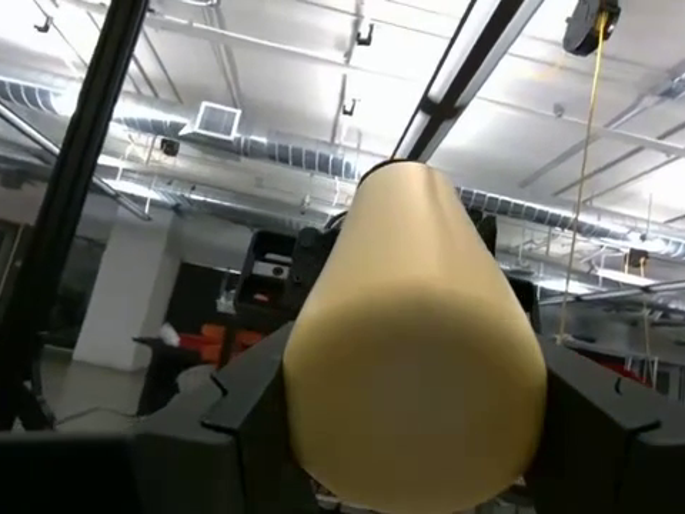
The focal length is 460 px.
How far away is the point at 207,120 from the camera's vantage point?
3.520 meters

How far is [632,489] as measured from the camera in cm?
6.6

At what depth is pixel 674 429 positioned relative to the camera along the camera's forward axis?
0.064 metres

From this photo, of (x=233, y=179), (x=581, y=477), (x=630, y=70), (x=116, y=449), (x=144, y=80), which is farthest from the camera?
(x=233, y=179)

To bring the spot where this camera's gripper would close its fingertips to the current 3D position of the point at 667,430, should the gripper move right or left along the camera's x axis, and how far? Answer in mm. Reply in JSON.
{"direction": "right", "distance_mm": 34}

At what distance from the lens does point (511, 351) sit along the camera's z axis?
3.06 inches

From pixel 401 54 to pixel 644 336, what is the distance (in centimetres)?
410.0

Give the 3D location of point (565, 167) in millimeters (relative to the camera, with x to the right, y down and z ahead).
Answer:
(1654, -661, 3370)

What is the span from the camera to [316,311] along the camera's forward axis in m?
0.084

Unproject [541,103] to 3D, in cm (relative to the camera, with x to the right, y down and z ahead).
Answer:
(123.8, -95.4, 283.2)

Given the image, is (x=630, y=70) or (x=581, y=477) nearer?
(x=581, y=477)

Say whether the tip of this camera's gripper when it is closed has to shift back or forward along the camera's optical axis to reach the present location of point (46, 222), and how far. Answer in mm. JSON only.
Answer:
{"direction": "forward", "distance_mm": 469}

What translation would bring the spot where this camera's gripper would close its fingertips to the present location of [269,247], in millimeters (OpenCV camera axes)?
(-61, -25, 193)

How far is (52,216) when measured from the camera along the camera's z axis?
0.581 m

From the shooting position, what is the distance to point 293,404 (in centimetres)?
8.1

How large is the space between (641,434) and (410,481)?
37mm

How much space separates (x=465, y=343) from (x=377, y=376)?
16 mm

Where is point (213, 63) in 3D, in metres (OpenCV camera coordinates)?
(-0.883, -1.323, 3.163)

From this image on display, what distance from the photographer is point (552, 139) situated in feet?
10.183

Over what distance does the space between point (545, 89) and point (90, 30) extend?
288.0 centimetres

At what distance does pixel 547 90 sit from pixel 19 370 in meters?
2.926

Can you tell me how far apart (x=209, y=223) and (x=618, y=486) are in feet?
17.718

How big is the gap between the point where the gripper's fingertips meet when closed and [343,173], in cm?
370.7

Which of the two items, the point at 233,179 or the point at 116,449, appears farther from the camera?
the point at 233,179

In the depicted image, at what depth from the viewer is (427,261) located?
0.287 ft

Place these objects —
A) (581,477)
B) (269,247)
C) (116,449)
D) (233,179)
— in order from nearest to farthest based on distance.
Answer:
1. (116,449)
2. (581,477)
3. (269,247)
4. (233,179)

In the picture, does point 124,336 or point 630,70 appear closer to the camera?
point 630,70
